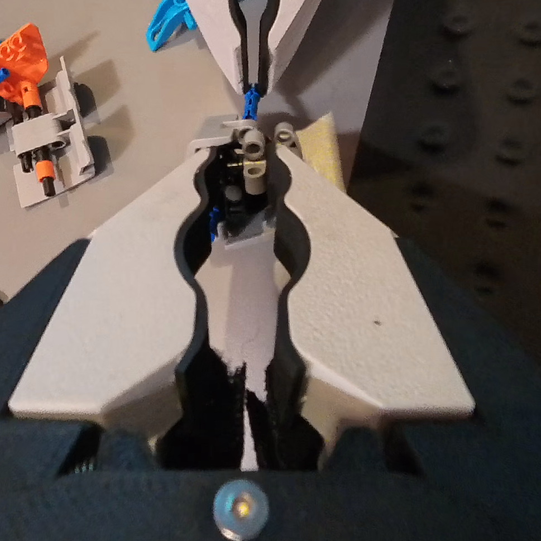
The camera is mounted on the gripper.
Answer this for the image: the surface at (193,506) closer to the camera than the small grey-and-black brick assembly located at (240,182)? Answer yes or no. Yes.
